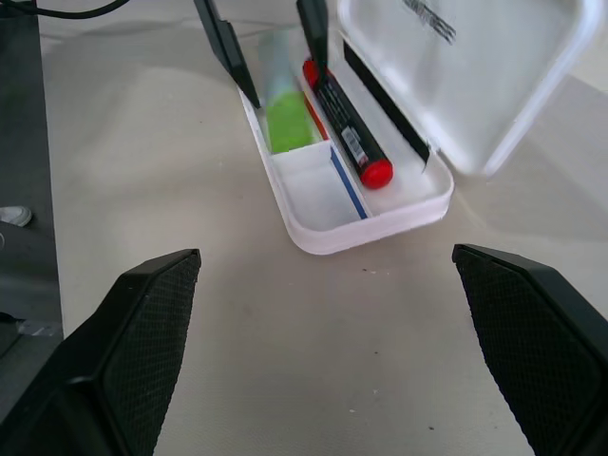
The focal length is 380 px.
Query: For a two-finger grasp, how wide is the red marker at (347, 133)? Measure in centimetres. A rough figure will do. Say it as you would aloud.
Result: two centimetres
Query: Tell me how far into the scene the red marker at (347, 133) sits, measured from the camera. Measure in centimetres. A rough figure will do. Say it as you would aloud.
Result: twenty-three centimetres
